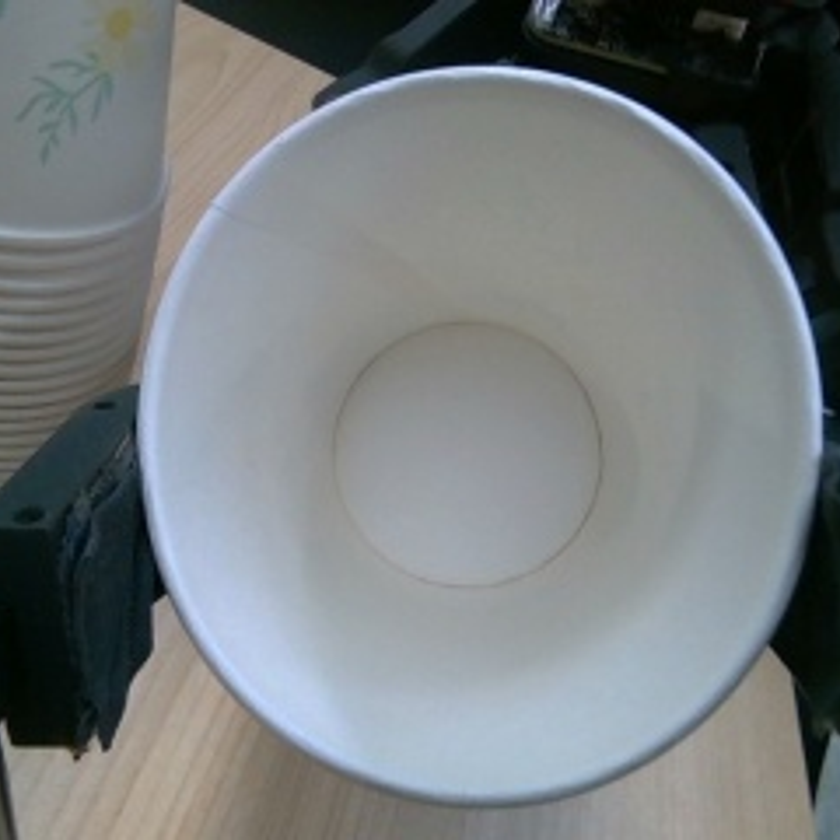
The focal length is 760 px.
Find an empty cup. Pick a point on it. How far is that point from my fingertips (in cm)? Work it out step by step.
Where the fingertips would meet: pixel (428, 433), depth ≈ 11.2 cm
Empty cup: pixel (470, 435), depth ≈ 13.0 cm
Forward = object depth - fingertip depth = 13.0 - 11.2 = 1.8 cm
Right of the fingertips ≈ 0.9 cm
Down from the fingertips ≈ 0.1 cm
Distance = √(forward² + right² + down²) = √(1.8² + 0.9² + 0.1²) = 2.0 cm
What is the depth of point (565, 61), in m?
0.160
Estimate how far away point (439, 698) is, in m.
0.090
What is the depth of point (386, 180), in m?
0.092
